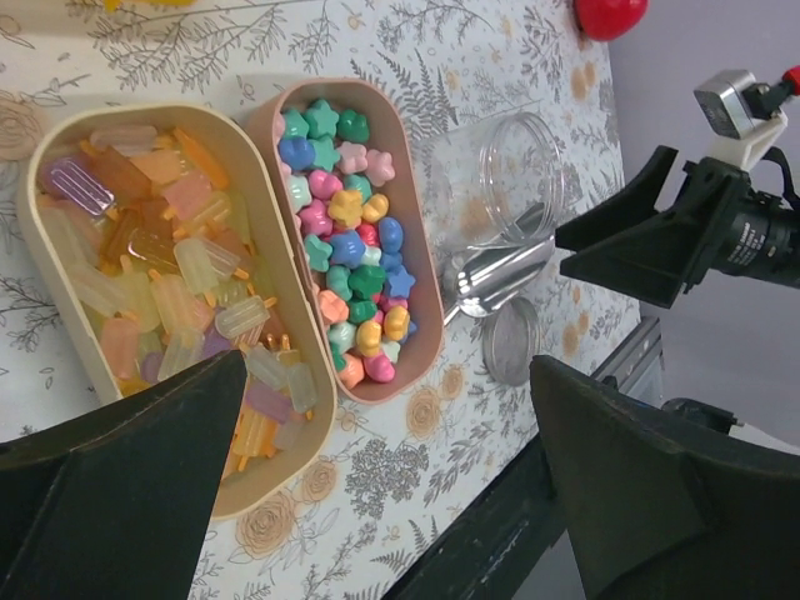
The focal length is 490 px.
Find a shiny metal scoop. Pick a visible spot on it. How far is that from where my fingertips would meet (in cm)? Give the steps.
Where the fingertips would meet: pixel (385, 364), depth ≈ 14.9 cm
Shiny metal scoop: pixel (493, 275), depth ≈ 44.9 cm
Forward = object depth - fingertip depth = 44.9 - 14.9 = 30.0 cm
Right of the fingertips ≈ 9.5 cm
Down from the fingertips ≈ -4.5 cm
Distance = sqrt(forward^2 + right^2 + down^2) = sqrt(30.0^2 + 9.5^2 + (-4.5)^2) = 31.8 cm
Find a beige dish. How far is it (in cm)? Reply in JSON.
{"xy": [243, 490], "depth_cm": 24.5}
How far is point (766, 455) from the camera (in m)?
0.073
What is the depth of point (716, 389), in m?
0.761
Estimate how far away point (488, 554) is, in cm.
45.9
